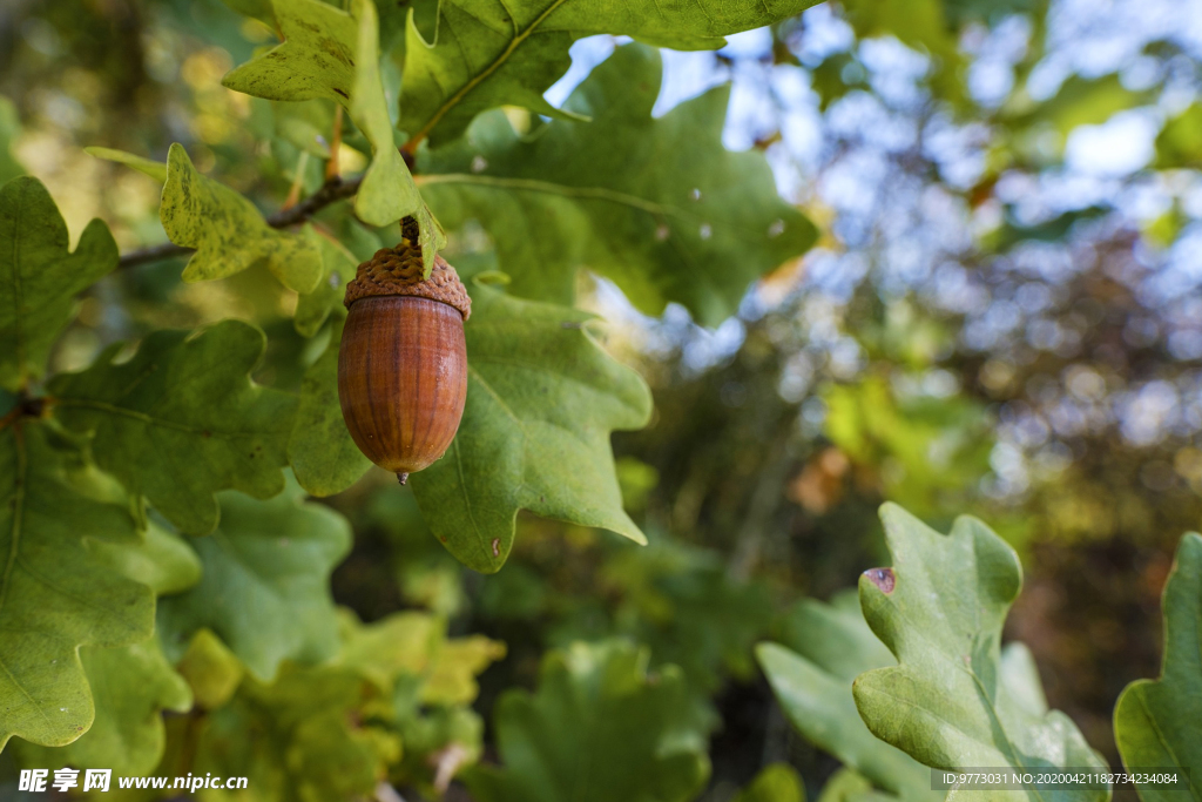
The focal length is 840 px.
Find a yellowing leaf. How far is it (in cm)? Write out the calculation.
Location: (229, 230)
Endpoints: (162, 188), (316, 285)
Size in pixels = sqrt((316 - 162)^2 + (285 - 188)^2) = 182 px
Actual size: about 2.3 cm
Depth = focal length * actual size / size in pixels = 840 * 2.3 / 182 = 10.6 cm
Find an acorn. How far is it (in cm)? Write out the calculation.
Location: (403, 357)
Endpoints: (400, 483), (407, 220)
Size in pixels = sqrt((407 - 400)^2 + (483 - 220)^2) = 263 px
Actual size: about 3.1 cm
Depth = focal length * actual size / size in pixels = 840 * 3.1 / 263 = 9.9 cm
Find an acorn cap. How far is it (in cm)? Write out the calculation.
Location: (407, 278)
Endpoints: (356, 271), (466, 290)
Size in pixels = sqrt((466 - 356)^2 + (290 - 271)^2) = 112 px
Actual size: about 1.4 cm
Depth = focal length * actual size / size in pixels = 840 * 1.4 / 112 = 10.5 cm
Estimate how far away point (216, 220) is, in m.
0.105
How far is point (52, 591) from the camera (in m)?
0.118
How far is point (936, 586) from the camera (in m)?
0.121
